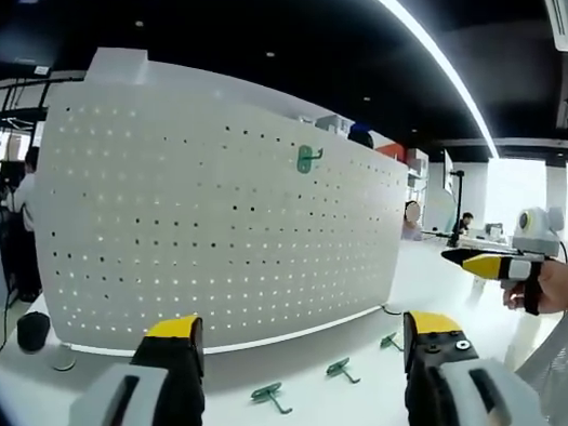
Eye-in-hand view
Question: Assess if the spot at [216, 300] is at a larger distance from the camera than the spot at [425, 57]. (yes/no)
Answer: no

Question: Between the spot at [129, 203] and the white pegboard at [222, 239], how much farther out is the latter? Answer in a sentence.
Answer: The depth of the white pegboard at [222, 239] exceeds that of the spot at [129, 203] by 67 mm.

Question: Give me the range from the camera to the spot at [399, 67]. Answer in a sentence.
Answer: The range from the camera to the spot at [399, 67] is 2168 mm.

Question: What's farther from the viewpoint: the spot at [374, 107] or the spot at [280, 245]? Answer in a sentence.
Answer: Seen from the camera, of the spot at [374, 107] and the spot at [280, 245] the further one is the spot at [374, 107].

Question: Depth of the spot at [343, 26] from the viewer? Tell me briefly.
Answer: The camera depth at the spot at [343, 26] is 1710 mm.

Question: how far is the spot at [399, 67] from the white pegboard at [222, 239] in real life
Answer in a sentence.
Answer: The distance of the white pegboard at [222, 239] from the spot at [399, 67] is about 3035 mm.

